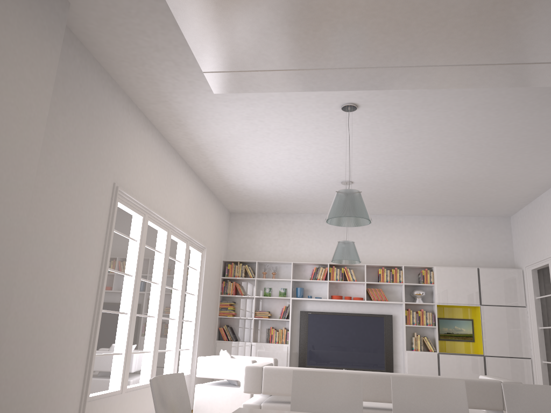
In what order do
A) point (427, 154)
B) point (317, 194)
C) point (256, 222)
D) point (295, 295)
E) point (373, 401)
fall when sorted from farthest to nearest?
point (256, 222)
point (295, 295)
point (317, 194)
point (427, 154)
point (373, 401)

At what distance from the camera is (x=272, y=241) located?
9396 millimetres

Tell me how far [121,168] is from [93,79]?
37.9 inches

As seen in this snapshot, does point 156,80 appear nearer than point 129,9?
No

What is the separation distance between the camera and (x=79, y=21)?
385 centimetres

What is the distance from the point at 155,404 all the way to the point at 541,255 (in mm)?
7176

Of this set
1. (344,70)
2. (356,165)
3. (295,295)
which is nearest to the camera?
(344,70)

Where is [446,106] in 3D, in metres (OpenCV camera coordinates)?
(1.76, -0.93, 4.91)

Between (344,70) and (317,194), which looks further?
(317,194)

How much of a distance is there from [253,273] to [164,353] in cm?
294

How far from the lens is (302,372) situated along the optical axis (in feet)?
10.8

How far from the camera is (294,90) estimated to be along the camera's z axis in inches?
173

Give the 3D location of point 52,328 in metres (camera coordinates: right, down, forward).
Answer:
(-1.75, 1.04, 3.75)

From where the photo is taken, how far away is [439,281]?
8401mm

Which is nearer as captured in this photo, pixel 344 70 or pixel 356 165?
pixel 344 70

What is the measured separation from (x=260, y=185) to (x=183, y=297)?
2.19 m

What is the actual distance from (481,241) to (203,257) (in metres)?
5.13

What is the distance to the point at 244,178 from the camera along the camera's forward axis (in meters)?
7.49

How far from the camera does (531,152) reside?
5.95m

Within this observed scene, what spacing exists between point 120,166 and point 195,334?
3562mm

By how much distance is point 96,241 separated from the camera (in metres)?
4.41

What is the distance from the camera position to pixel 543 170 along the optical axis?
6.53m

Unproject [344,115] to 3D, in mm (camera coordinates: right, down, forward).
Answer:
(756, -888, 5219)
